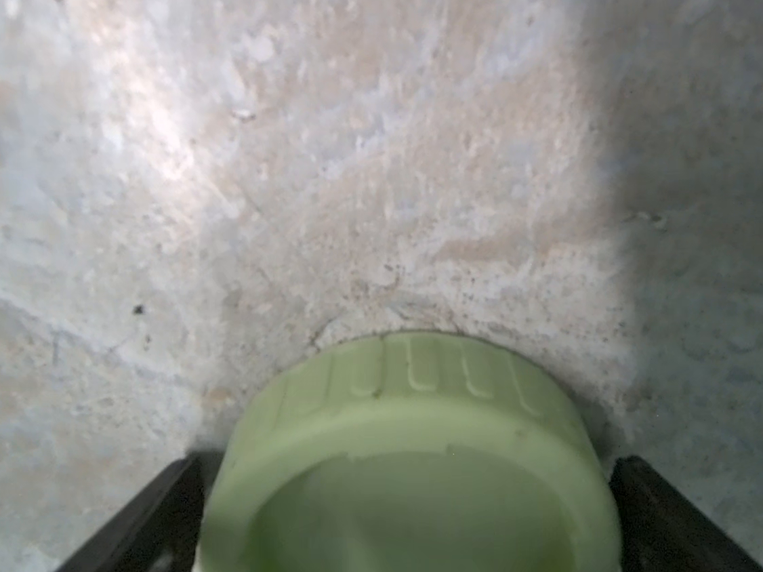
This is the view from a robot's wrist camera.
tool tip to the lid at <410, 506>, distance please
About 0.9 cm.
